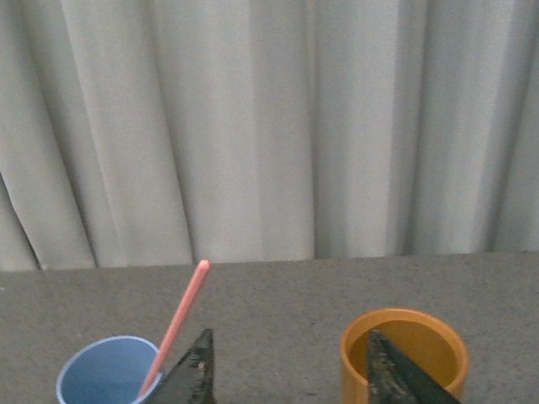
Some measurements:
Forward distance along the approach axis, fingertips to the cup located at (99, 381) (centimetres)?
19.2 cm
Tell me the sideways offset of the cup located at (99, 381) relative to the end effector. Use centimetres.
12.7 cm left
